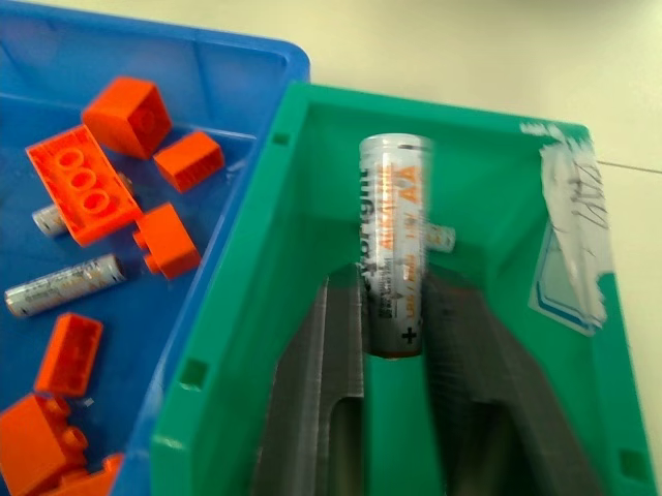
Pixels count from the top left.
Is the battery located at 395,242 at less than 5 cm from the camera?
no
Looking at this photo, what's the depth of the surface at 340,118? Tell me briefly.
The distance between the lens and the surface at 340,118 is 17 cm.
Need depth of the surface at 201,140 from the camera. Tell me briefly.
The depth of the surface at 201,140 is 23 cm.
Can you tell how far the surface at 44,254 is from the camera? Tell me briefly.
The depth of the surface at 44,254 is 21 cm.
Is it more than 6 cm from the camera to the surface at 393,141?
yes
